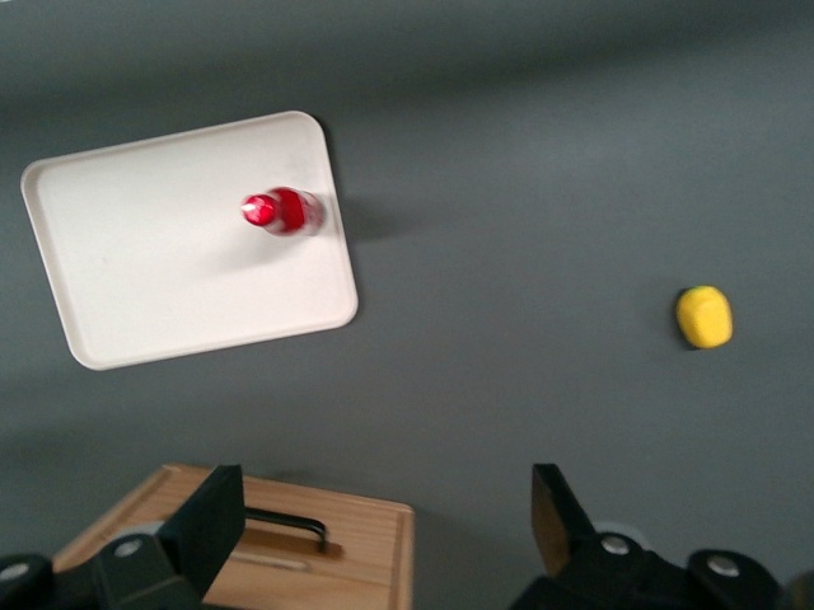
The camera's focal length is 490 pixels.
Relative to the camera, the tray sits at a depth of 61.6 cm.
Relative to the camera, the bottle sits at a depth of 45.5 cm.
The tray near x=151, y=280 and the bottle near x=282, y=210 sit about 27.0 cm from each other.
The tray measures 26.8 cm across.
